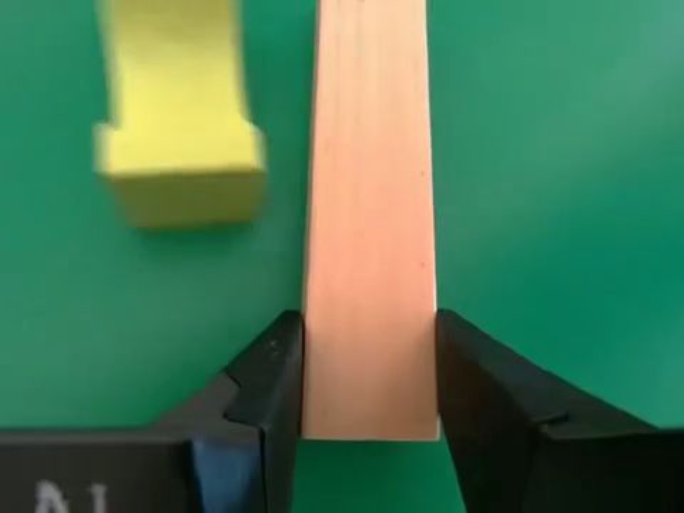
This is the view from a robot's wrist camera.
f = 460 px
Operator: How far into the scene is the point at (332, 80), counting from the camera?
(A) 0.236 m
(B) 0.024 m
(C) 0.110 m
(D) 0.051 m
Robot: (C) 0.110 m
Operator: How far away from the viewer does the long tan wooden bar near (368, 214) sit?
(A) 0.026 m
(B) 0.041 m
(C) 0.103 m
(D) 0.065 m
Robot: (C) 0.103 m
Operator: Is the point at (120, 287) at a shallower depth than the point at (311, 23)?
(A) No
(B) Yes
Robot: (B) Yes
